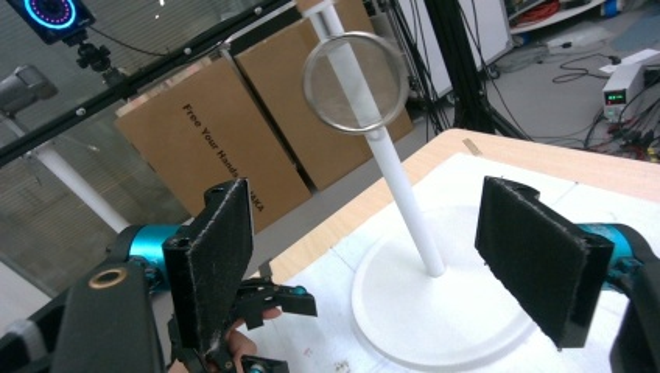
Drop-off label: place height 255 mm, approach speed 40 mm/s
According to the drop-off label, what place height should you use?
You should use a place height of 255 mm.
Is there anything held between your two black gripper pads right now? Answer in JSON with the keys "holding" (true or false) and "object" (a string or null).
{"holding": false, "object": null}
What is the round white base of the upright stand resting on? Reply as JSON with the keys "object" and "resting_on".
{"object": "round white base", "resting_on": "white sheet on the table"}
Could you estimate how far the spot at pixel (x=505, y=328) is from the camera in meters?
It's about 0.29 m away.
Depth order question: does the white pole located at (x=408, y=210) come after the spot at pixel (x=442, y=92) going away from the camera? Write 1 for yes and 0 for no.
0
What distance is the spot at pixel (x=556, y=36) from the camera at in meters?
Around 2.23 m.
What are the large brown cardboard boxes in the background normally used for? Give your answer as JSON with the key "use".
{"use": "packing, storing and shipping goods"}
